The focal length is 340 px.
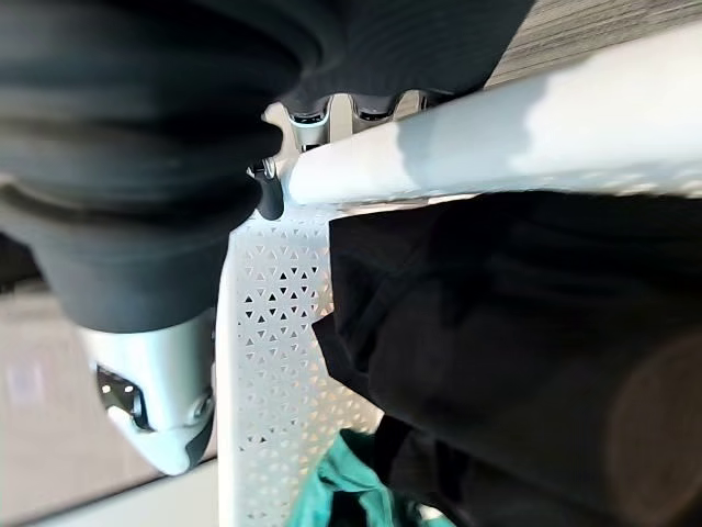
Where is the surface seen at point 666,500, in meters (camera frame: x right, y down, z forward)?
(0.086, 0.057, 0.087)

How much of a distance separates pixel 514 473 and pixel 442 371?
1.53 inches

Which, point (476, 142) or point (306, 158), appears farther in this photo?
point (306, 158)

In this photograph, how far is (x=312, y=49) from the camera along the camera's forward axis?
0.058m

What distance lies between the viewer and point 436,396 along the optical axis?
0.445ft

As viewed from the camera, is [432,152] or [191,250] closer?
[191,250]

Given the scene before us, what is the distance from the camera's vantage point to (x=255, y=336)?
230 mm

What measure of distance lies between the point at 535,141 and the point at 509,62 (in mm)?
679

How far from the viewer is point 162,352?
7.0 centimetres

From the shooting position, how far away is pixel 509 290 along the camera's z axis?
0.121m

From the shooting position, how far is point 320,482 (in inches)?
10.12

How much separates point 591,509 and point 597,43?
0.640m

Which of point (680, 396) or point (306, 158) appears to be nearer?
point (680, 396)

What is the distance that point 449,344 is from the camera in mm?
133

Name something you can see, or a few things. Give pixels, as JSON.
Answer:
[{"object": "black garment", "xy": [528, 329]}]

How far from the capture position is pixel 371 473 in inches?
9.75

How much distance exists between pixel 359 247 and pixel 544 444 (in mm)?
104

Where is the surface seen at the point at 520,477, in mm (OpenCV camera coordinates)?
(61, 64, 113)
